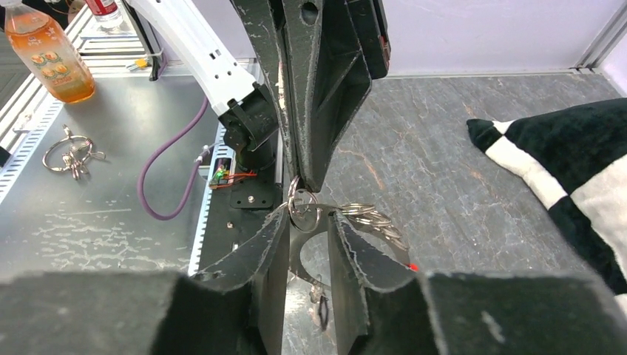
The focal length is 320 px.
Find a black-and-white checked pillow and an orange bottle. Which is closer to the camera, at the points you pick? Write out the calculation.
Black-and-white checked pillow: pixel (560, 148), depth ≈ 46.4 cm
Orange bottle: pixel (46, 52), depth ≈ 56.9 cm
Comparison: 46.4 < 56.9
Closer to the camera: black-and-white checked pillow
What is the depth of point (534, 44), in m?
0.73
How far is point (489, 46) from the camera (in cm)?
73.5
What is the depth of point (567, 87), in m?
0.68
